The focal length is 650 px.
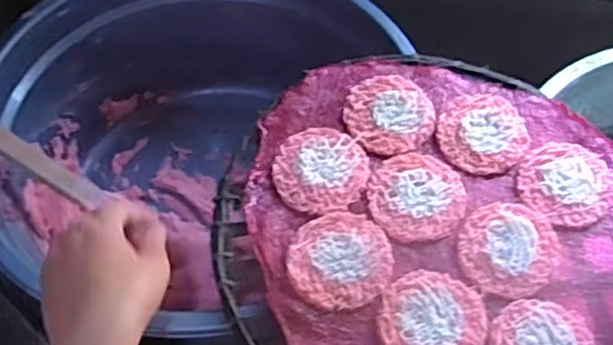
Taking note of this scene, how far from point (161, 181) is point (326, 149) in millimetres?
271

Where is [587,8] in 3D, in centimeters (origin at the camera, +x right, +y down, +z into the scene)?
(32.9, -19.1, 74.7)

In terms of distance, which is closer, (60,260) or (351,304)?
(60,260)

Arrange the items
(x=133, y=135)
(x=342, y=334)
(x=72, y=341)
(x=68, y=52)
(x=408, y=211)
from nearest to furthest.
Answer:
(x=72, y=341), (x=342, y=334), (x=408, y=211), (x=68, y=52), (x=133, y=135)

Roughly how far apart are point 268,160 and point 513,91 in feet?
0.782

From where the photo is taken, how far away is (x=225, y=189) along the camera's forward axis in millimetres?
529

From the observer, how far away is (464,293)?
48.2cm

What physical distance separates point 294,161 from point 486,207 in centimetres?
16.3

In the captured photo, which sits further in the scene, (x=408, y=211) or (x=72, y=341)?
(x=408, y=211)

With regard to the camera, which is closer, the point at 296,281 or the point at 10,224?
the point at 296,281

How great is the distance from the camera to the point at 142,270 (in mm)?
391

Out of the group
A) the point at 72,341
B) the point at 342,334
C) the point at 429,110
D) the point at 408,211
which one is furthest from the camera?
the point at 429,110

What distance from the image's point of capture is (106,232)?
396 millimetres

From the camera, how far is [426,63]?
2.006 feet

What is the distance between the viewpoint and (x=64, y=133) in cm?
71.6

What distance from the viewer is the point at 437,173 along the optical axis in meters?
0.538

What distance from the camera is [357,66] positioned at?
59.8cm

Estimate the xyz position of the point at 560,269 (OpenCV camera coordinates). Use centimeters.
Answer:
(20.2, 7.7, 49.7)

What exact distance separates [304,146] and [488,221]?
16.5 cm

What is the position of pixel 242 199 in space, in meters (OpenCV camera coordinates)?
(-0.051, 0.022, 0.525)

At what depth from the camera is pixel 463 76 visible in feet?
1.984

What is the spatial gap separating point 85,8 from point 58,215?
210 mm

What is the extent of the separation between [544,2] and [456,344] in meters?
0.494
